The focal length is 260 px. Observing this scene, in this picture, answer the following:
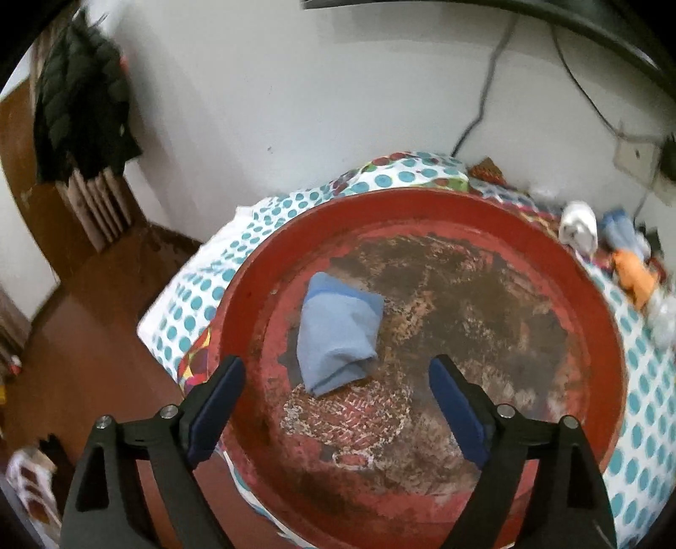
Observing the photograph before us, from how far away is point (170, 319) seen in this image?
0.38m

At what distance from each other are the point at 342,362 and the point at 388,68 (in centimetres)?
46.5

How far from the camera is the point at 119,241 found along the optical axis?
1.79m

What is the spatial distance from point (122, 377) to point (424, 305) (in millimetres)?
1353

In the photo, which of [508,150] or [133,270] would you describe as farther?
[133,270]

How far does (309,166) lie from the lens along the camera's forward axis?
0.58 meters

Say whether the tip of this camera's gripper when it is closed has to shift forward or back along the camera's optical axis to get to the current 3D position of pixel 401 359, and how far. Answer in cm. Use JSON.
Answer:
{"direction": "forward", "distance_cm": 4.6}

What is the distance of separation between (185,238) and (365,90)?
140.0 cm

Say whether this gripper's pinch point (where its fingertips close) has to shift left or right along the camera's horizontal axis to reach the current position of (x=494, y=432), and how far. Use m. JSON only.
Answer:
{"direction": "right", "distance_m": 0.049}

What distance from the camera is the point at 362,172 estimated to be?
379mm

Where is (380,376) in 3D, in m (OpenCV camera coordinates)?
(0.030, 0.062, 0.169)

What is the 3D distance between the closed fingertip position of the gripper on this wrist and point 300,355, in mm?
34

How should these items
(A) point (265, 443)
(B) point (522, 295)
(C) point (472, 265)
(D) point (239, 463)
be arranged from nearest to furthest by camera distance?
(D) point (239, 463) < (A) point (265, 443) < (B) point (522, 295) < (C) point (472, 265)

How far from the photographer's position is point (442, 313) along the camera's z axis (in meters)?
0.20

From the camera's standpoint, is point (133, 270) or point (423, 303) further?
point (133, 270)

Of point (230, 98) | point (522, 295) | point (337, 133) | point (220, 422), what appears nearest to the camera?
point (220, 422)

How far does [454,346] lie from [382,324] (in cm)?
5.9

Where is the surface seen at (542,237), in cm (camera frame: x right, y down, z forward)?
(21.5, -5.1, 20.7)

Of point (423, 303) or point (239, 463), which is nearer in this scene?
point (239, 463)

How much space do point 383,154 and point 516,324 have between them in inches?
16.09

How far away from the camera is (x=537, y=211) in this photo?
0.29 metres

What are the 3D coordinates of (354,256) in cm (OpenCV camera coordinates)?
(1.8, -3.0, 25.6)

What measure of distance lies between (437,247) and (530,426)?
0.22 m

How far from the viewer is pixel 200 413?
6.8 centimetres

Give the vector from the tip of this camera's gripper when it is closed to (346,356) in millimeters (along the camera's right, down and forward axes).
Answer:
(6, 5, 12)

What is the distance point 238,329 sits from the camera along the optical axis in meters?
0.18

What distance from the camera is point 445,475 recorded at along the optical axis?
0.379ft
